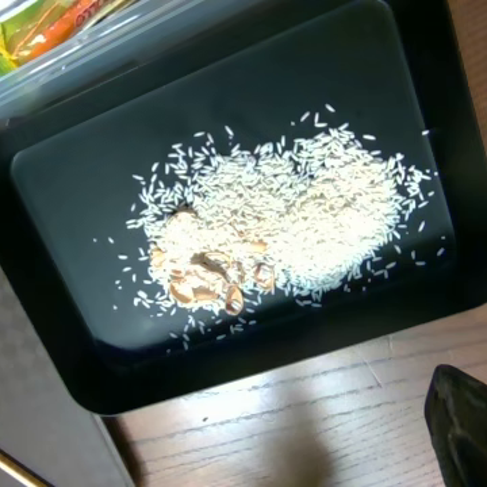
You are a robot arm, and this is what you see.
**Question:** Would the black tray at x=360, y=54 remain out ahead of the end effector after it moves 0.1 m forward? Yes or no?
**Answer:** yes

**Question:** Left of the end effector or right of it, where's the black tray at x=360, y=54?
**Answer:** Hmm, right.

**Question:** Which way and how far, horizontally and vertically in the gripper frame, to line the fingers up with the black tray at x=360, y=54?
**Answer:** It's 0.086 m right and 0.065 m up.

